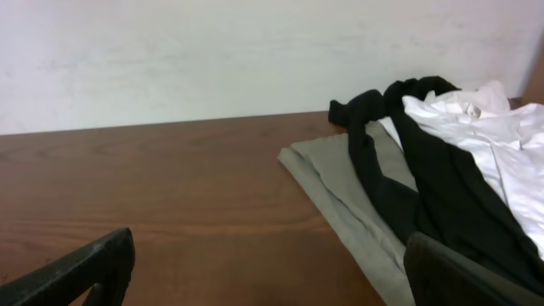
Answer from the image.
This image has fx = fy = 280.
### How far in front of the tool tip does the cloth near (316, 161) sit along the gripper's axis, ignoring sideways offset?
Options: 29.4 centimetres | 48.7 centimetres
29.4 centimetres

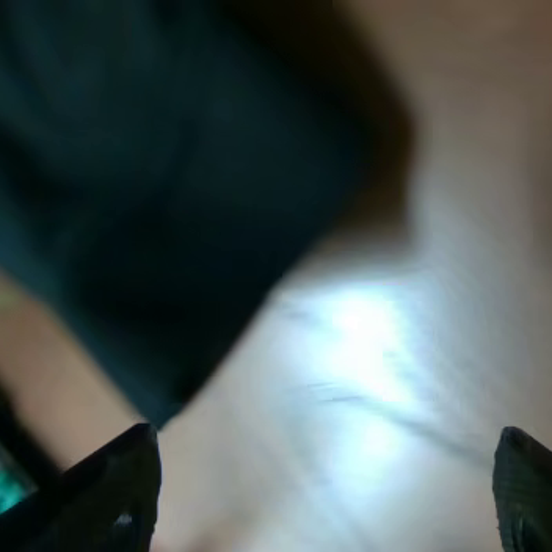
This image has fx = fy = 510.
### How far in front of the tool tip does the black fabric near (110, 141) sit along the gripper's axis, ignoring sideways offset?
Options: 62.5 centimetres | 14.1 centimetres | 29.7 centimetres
14.1 centimetres

